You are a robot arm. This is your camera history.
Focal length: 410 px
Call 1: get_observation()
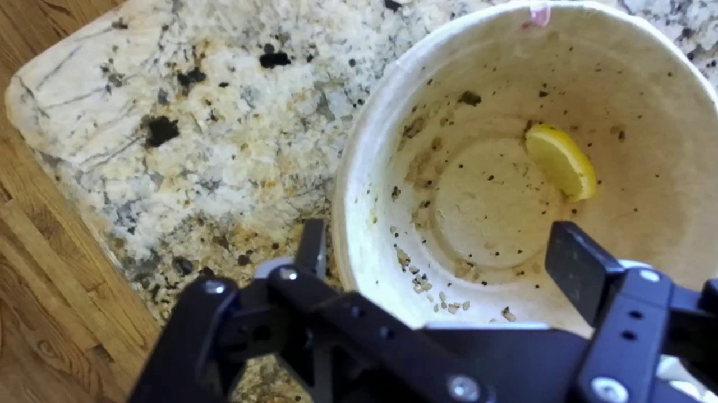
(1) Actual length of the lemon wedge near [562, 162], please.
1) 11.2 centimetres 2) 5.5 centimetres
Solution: 2
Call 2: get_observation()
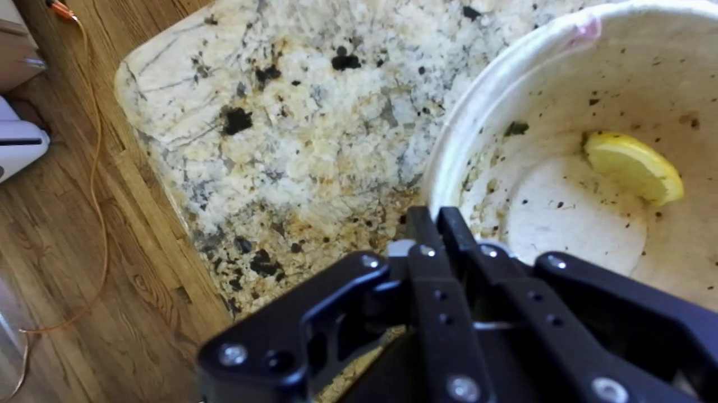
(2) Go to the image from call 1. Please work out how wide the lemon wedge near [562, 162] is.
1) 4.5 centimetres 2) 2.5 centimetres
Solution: 2
